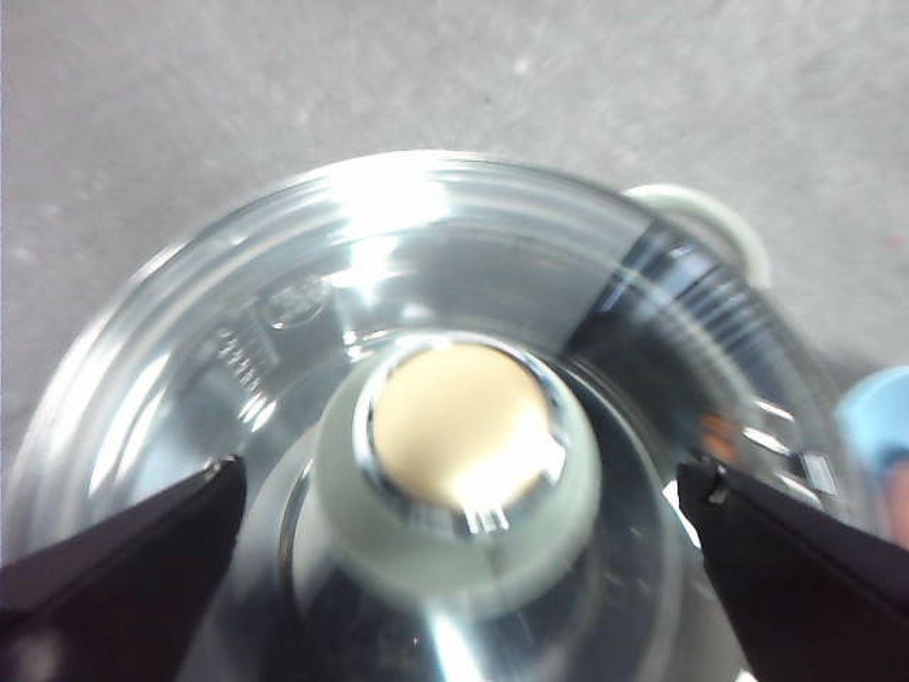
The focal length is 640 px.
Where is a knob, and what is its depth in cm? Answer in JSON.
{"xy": [455, 428], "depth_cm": 14.1}
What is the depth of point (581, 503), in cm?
15.5
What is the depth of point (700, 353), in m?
0.234
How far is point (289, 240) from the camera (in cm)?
22.4
